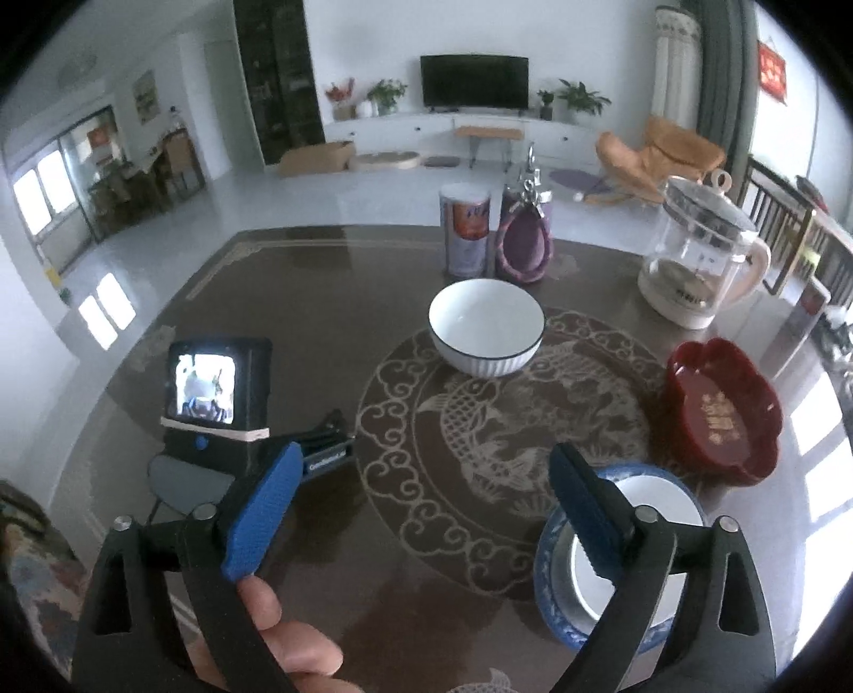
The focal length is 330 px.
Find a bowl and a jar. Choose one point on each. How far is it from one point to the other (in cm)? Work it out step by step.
Bowl: at (487, 327), depth ≈ 34.9 cm
Jar: at (525, 238), depth ≈ 37.2 cm
Gap across the image ≈ 12.7 cm
Depth gap = 37.2 − 34.9 = 2.3 cm
Straight-line distance = √(gap across the image² + depth gap²) = √(12.7² + 2.3²) = 12.9 cm
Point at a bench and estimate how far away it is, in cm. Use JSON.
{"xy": [490, 134], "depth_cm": 204.2}
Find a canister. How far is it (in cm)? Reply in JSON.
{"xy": [465, 231], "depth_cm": 38.6}
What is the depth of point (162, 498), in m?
0.16
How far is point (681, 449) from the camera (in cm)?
23.1
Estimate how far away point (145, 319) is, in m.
1.45
